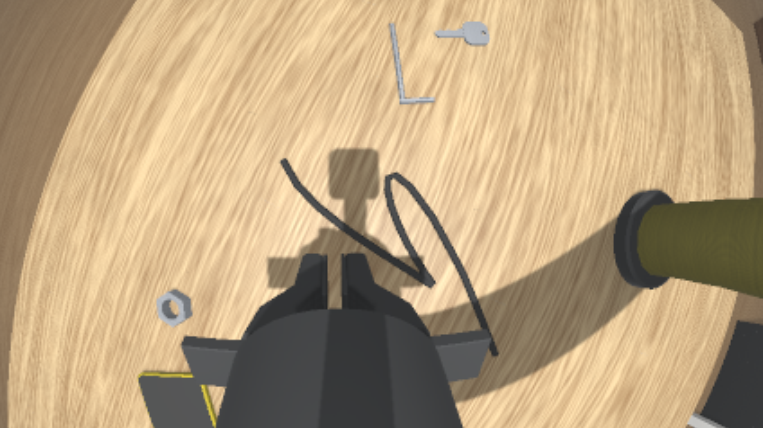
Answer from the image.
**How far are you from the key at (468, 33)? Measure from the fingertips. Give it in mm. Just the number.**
231

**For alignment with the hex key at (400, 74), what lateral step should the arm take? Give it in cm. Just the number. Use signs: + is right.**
5.4

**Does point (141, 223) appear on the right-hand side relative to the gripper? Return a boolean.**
False

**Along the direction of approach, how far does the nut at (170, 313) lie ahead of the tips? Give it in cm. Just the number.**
6.4

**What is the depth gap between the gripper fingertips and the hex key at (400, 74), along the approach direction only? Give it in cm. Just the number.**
13.8

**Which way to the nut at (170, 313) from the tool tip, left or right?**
left

